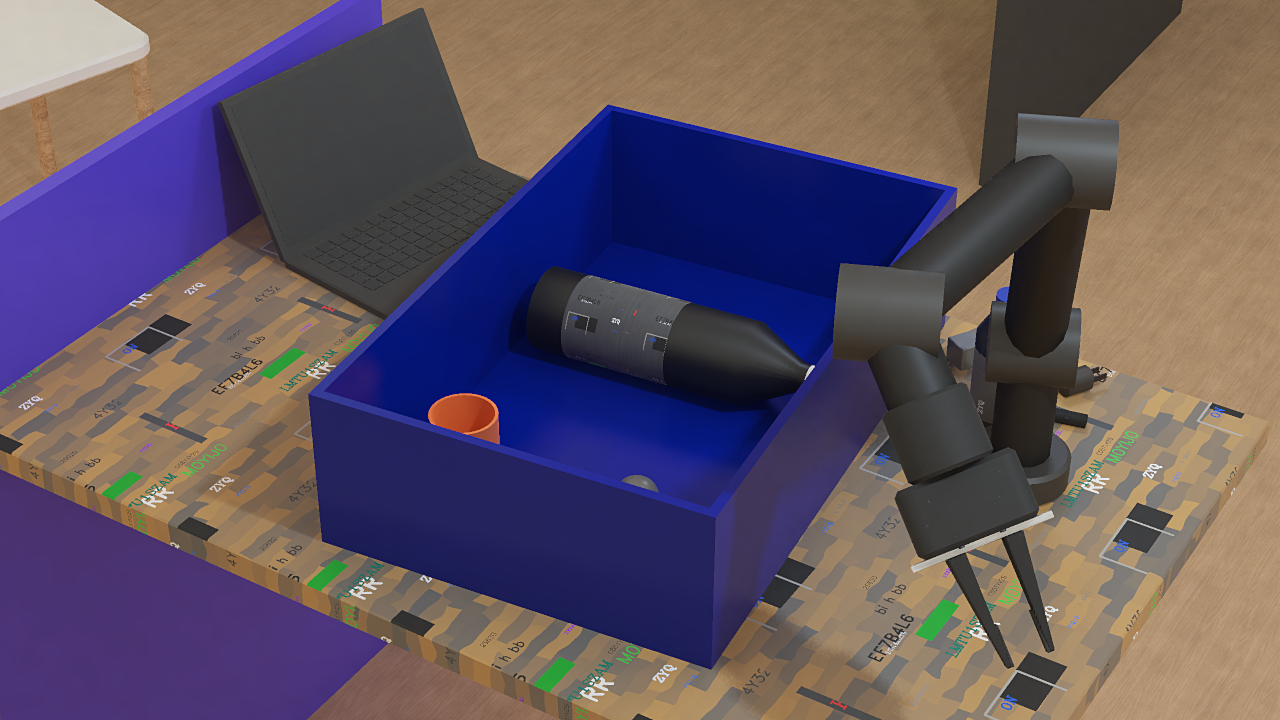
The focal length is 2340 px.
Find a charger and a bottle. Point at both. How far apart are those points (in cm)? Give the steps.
Charger: at (1083, 381), depth ≈ 237.2 cm
Bottle: at (661, 338), depth ≈ 233.5 cm
Difference across the image ≈ 43.1 cm
Depth difference = 237.2 - 233.5 = 3.7 cm
Total distance = sqrt(difference across the image^2 + depth difference^2) = sqrt(43.1^2 + 3.7^2) = 43.3 cm
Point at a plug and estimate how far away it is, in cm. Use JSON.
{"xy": [1071, 418], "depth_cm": 233.4}
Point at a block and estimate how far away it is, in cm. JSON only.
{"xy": [961, 350], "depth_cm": 240.5}
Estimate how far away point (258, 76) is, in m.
2.587
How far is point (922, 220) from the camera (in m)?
2.419
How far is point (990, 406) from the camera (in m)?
2.309
